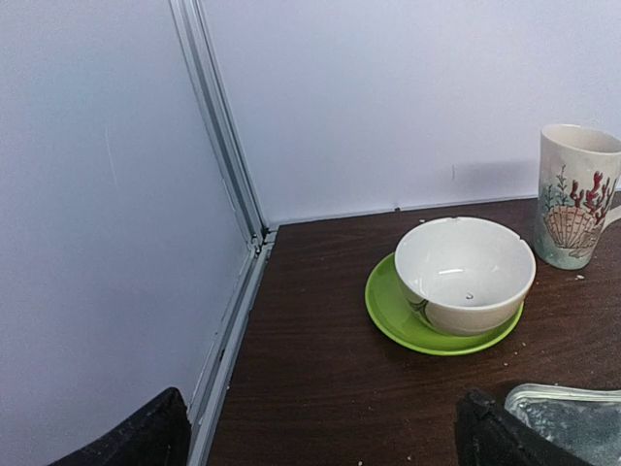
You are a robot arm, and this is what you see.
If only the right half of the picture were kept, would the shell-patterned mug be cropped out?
no
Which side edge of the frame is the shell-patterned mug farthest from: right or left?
left
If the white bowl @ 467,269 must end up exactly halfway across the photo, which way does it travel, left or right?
left
